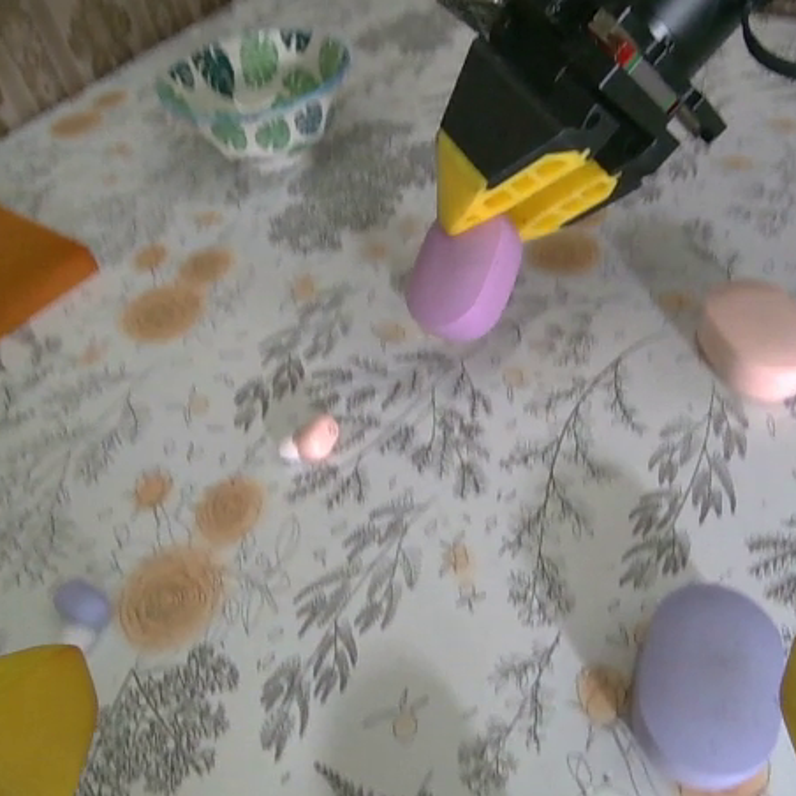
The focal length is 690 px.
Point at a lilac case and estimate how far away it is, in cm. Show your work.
Location: (708, 684)
Endpoints: (701, 787), (715, 583)
Apparent span = √((715 - 701)² + (787 - 583)²) = 204 px
Actual span ≈ 6.0 cm
Distance from the camera = focal length × actual span / apparent span = 690 × 6.0 / 204 = 20.3 cm
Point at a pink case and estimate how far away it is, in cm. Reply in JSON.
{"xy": [761, 340], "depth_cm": 28.6}
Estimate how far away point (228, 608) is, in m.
0.257
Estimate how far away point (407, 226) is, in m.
0.403
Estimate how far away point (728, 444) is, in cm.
28.3
